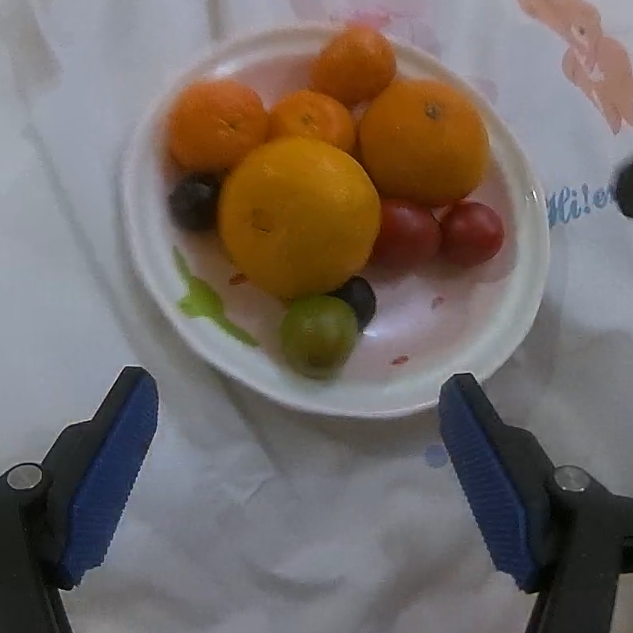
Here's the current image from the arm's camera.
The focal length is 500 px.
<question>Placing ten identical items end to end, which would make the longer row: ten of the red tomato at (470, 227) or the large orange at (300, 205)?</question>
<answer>the large orange</answer>
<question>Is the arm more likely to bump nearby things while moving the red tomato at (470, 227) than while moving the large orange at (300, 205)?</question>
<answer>no</answer>
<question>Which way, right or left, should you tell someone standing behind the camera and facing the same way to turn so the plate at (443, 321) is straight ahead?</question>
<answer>right</answer>
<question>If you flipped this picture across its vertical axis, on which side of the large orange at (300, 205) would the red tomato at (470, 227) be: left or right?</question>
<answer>left</answer>
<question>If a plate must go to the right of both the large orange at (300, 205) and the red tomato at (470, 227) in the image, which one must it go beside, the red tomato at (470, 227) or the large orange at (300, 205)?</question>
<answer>the red tomato</answer>
